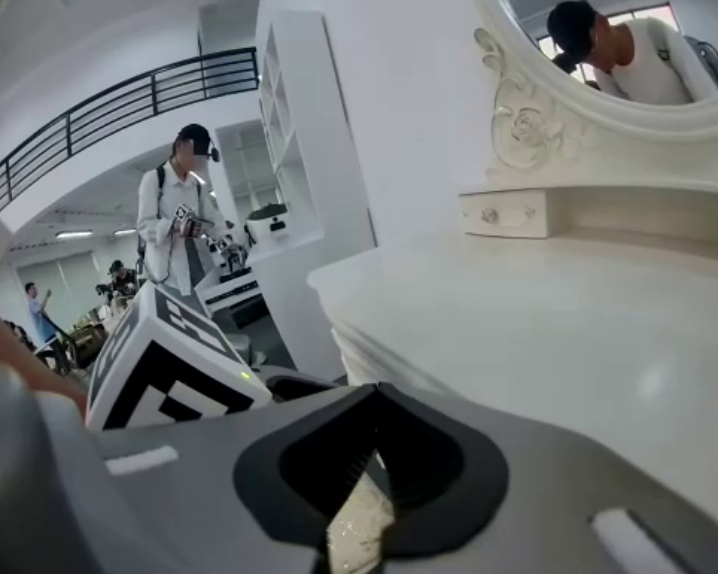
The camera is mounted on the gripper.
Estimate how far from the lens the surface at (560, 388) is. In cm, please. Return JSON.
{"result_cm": 8.7}
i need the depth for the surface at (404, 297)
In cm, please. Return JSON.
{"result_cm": 24.2}
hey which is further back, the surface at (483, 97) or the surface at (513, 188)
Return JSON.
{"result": "surface at (483, 97)"}
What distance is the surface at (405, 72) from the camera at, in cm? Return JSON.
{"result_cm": 47.7}
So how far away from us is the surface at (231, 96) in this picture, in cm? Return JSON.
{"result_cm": 224.9}
